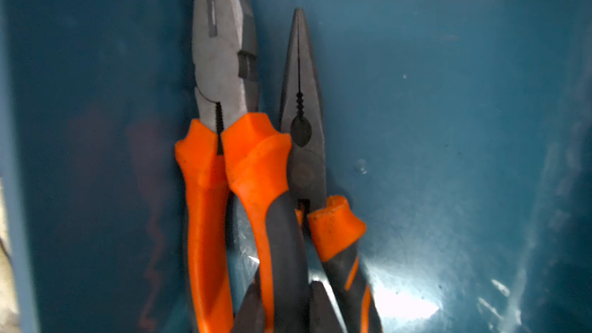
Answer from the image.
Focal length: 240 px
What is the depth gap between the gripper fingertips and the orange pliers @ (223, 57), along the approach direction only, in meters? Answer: about 0.024 m
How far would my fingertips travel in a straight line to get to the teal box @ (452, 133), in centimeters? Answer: about 9.0 cm
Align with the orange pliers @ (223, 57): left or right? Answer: left
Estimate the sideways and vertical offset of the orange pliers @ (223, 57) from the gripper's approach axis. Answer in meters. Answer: 0.018 m to the left, 0.080 m up
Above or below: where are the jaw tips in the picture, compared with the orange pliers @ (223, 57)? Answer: below
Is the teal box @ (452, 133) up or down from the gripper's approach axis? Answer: up
